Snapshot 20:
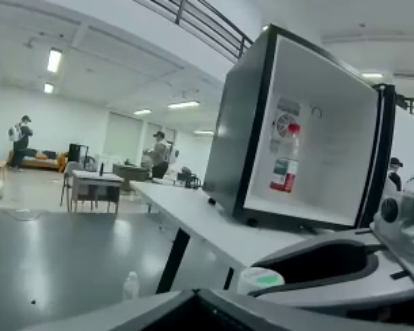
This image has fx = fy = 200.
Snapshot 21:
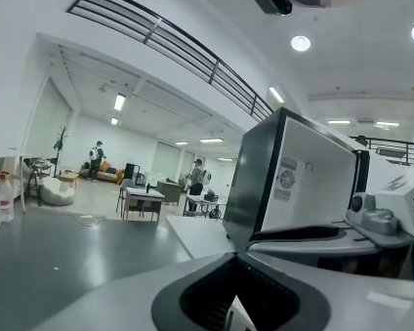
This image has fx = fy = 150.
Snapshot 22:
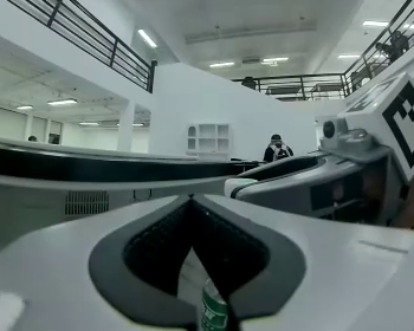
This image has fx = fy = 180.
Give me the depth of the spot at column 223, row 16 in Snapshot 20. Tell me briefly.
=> Roughly 3.53 m.
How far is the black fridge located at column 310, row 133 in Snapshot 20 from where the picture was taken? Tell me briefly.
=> Maybe 0.71 m.
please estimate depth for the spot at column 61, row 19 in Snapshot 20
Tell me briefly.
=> 2.27 m, roughly.
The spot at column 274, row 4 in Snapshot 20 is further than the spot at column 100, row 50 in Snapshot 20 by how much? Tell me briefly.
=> About 1.31 m further away.
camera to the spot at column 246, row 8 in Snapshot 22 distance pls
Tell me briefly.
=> The depth is 4.24 m.
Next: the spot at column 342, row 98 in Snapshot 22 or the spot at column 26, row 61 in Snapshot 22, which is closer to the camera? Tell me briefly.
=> Going with the spot at column 26, row 61 in Snapshot 22.
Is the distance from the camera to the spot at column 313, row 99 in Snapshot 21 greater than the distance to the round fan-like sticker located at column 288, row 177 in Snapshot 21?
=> Yes
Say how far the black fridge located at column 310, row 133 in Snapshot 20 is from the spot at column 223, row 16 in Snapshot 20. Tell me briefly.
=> That's roughly 3.93 m.
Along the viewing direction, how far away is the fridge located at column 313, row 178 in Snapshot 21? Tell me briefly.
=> The fridge located at column 313, row 178 in Snapshot 21 sits about 0.61 m away.
